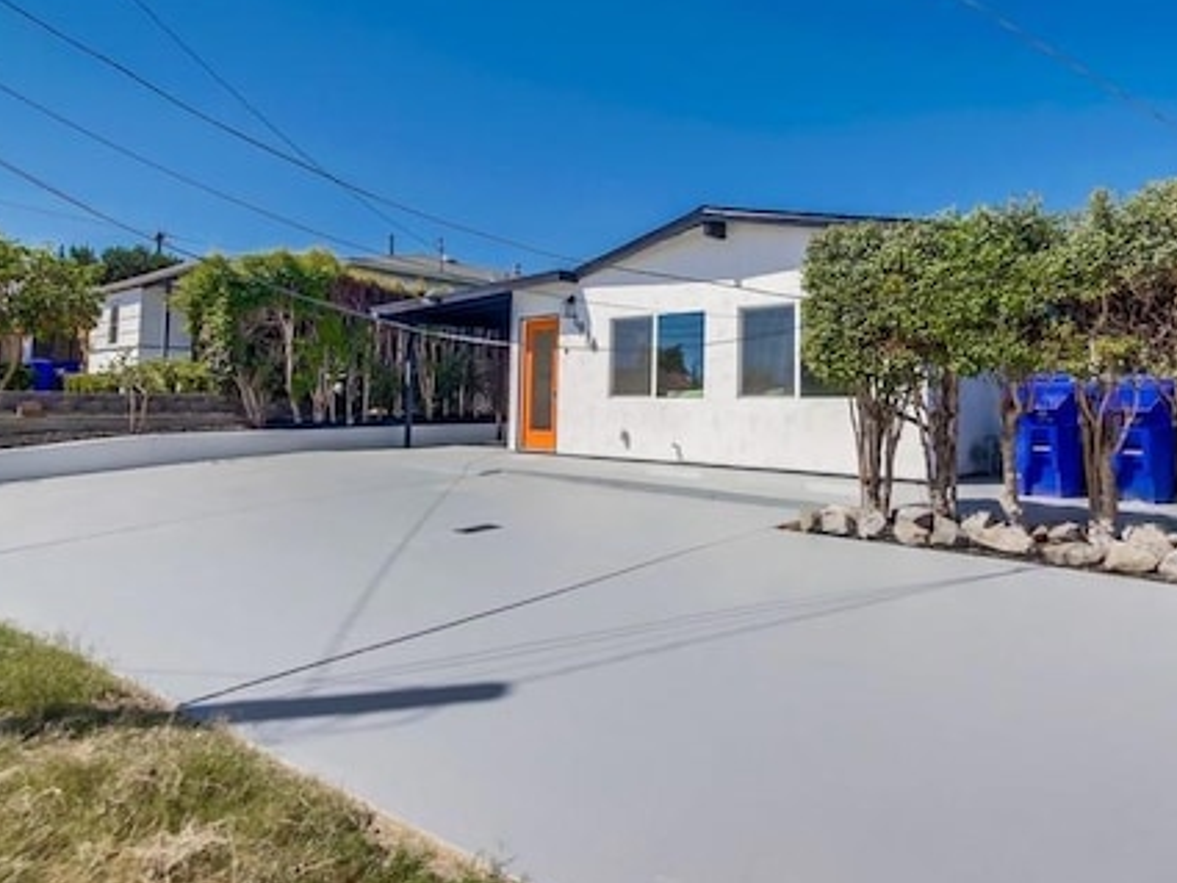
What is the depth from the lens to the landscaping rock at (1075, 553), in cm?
505.7
